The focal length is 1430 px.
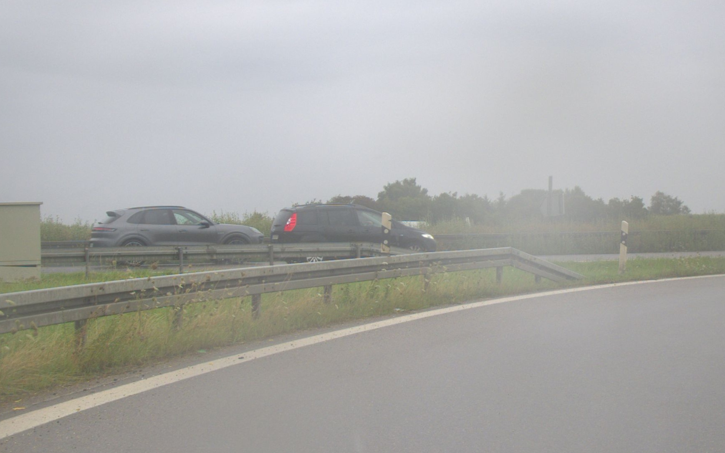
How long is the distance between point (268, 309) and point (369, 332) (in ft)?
4.34

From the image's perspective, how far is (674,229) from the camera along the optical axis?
4915 cm

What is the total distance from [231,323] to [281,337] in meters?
0.61

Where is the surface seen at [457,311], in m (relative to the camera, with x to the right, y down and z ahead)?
(1.27, 1.13, 19.00)

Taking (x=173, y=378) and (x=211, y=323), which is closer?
(x=173, y=378)

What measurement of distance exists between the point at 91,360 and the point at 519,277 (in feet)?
53.3

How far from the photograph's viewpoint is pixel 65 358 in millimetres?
11843

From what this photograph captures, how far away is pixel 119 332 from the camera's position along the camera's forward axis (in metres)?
12.3

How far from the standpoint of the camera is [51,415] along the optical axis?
9556 millimetres

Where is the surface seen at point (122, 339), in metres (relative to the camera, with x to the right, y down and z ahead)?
(-2.05, 0.96, 12.20)

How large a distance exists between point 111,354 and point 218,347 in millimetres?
1745

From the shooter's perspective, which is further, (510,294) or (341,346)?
(510,294)

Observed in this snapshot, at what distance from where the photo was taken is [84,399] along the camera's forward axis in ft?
34.3

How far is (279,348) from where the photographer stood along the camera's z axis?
46.5ft

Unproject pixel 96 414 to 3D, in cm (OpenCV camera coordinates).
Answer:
(-181, 127, 976)

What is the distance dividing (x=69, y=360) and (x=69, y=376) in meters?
0.19

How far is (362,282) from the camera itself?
18709mm

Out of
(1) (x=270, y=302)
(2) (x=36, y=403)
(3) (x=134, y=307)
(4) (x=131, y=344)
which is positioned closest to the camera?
(2) (x=36, y=403)

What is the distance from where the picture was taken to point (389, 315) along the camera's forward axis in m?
18.4

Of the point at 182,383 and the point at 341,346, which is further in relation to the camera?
the point at 341,346

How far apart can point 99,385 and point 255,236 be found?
24.5m

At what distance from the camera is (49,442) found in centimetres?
858

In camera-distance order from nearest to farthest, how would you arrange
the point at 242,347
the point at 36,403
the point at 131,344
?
the point at 36,403 < the point at 131,344 < the point at 242,347
